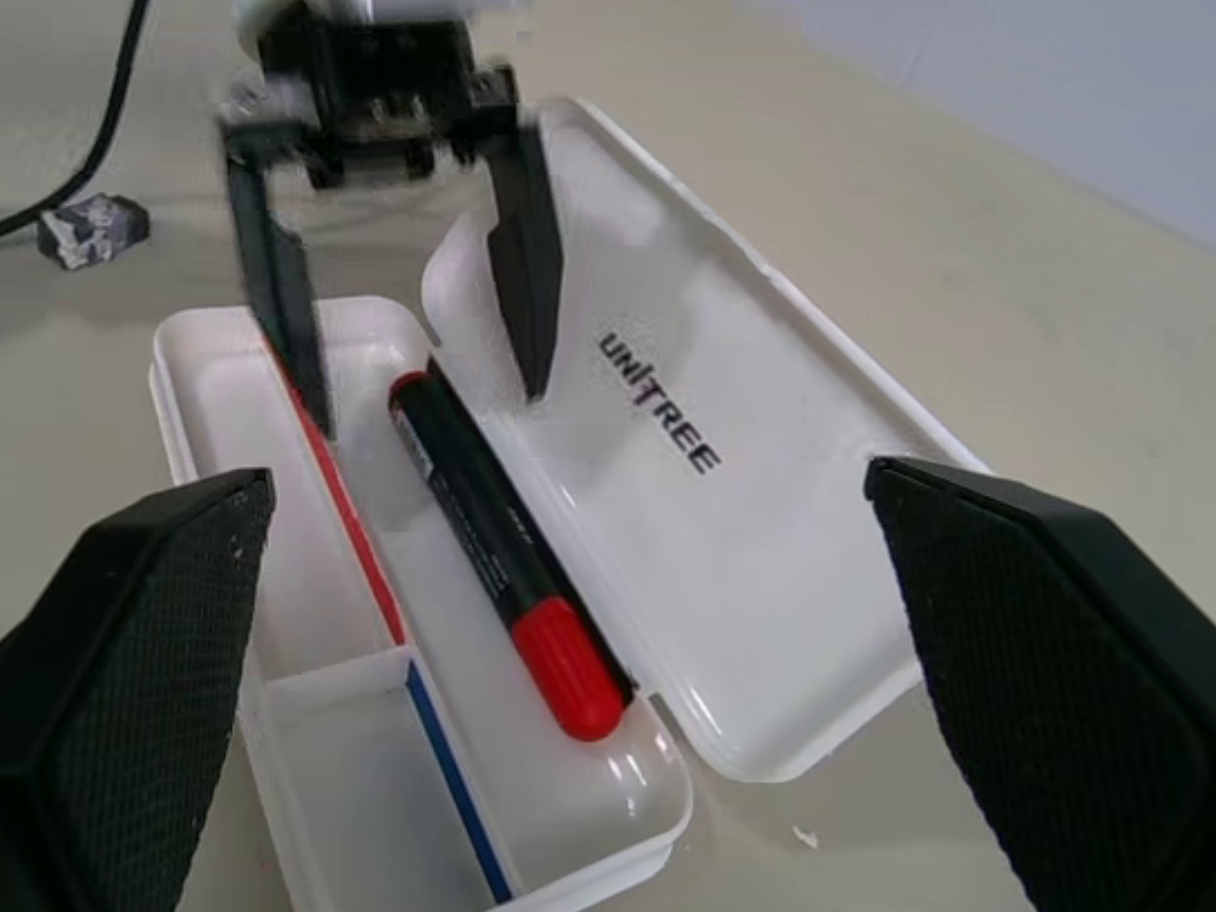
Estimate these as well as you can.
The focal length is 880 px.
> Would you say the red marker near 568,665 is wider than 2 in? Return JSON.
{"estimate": false}
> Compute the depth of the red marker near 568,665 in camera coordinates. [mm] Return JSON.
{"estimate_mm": 216}
